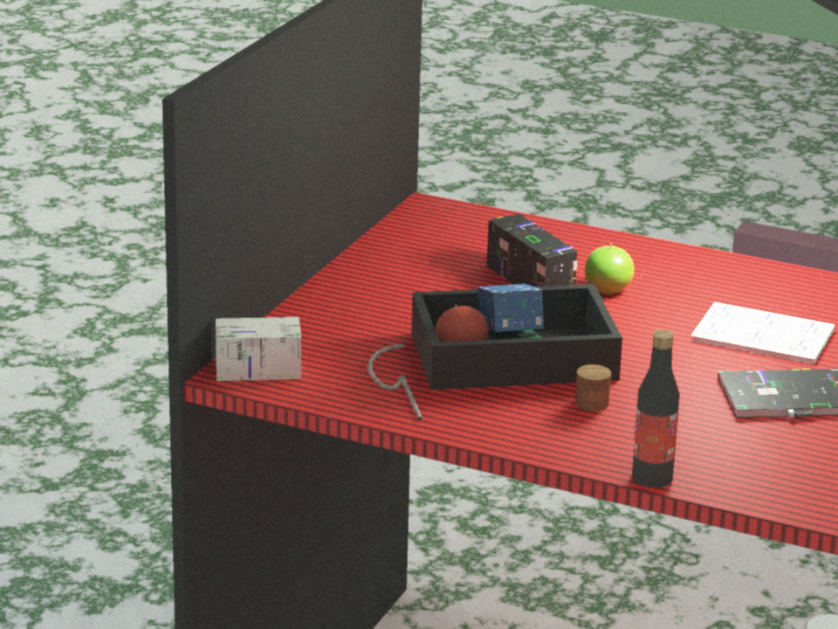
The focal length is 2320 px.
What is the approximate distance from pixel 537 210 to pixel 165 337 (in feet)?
4.245

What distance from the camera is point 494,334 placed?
3.688m

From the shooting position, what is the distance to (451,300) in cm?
373.3

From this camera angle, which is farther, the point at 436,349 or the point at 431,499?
the point at 431,499

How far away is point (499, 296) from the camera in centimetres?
359.7

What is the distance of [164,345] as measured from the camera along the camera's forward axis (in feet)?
18.622

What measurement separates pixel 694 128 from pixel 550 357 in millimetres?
3649

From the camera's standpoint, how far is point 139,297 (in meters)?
5.923

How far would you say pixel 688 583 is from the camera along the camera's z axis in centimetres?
474.3

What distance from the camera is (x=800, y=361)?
3.706 metres

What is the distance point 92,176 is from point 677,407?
3.654 m

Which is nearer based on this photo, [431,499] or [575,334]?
[575,334]

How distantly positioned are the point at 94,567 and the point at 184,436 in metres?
1.204

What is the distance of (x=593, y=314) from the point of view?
373.3cm

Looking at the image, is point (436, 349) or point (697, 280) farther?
point (697, 280)

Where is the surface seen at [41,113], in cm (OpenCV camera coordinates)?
(-115.9, -61.7, 711.0)

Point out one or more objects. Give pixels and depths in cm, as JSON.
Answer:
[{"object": "book", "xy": [763, 333], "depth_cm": 377.4}, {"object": "box", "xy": [257, 349], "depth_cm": 357.7}]

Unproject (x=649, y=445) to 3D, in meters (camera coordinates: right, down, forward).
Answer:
(0.328, 0.186, 3.297)
